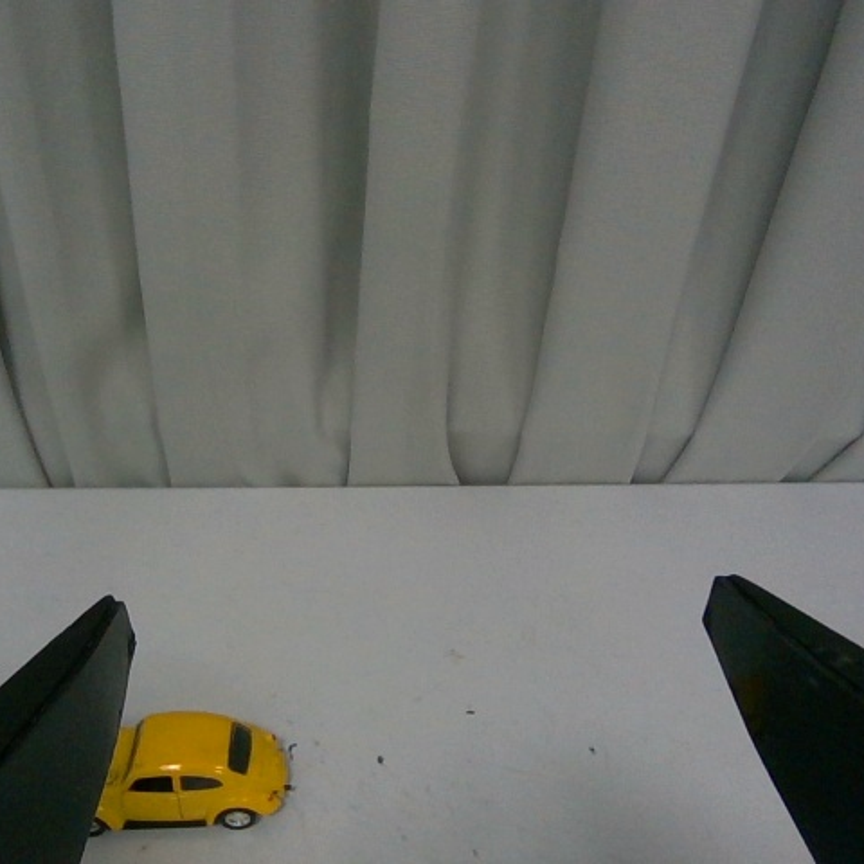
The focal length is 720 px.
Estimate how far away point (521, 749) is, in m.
0.371
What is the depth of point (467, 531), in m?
0.528
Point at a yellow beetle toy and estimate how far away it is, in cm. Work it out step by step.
Location: (189, 773)
Endpoints: (186, 711), (191, 826)
Apparent size = sqrt((191 - 186)^2 + (826 - 711)^2) = 115 px
Real size ≈ 5.2 cm
Depth = focal length * real size / apparent size = 720 * 5.2 / 115 = 32.6 cm
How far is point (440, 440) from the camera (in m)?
0.534
